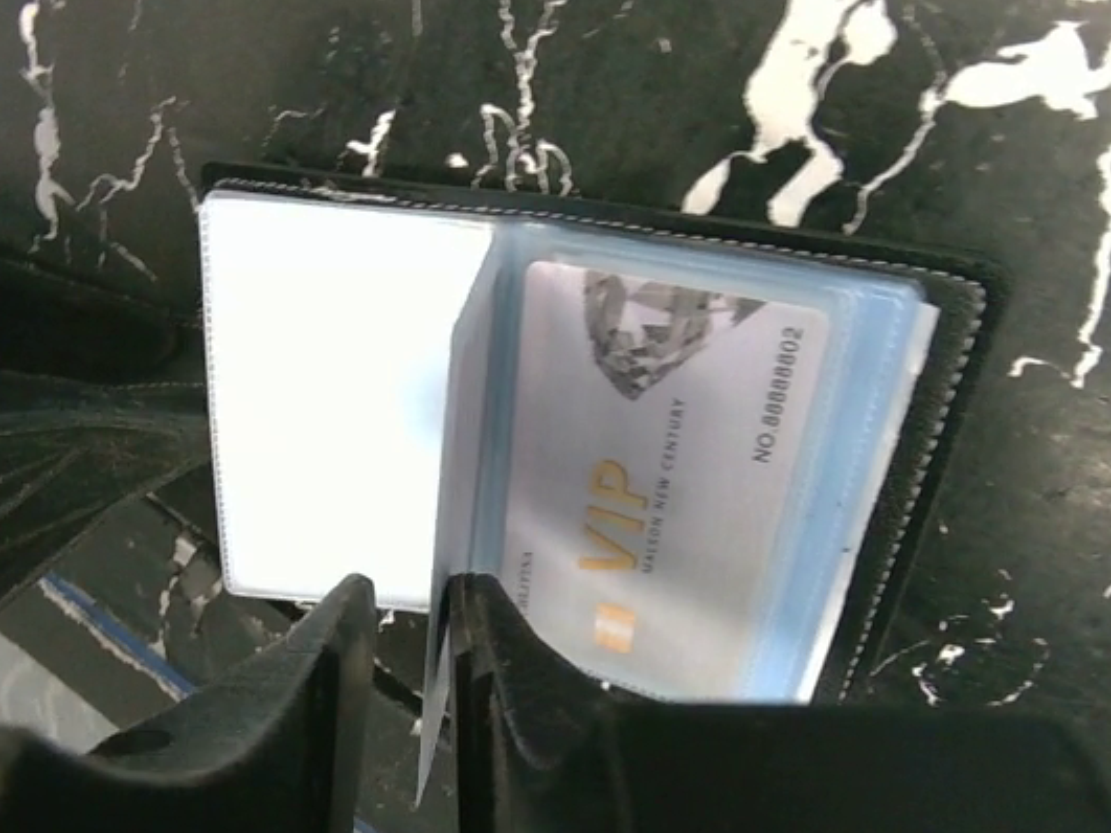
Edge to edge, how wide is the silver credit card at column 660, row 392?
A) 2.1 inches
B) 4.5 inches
A
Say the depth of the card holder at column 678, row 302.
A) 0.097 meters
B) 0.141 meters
B
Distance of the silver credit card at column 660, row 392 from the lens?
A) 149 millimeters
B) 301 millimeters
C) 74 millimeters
A
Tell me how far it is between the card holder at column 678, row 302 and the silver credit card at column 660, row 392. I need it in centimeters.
1.7 centimeters
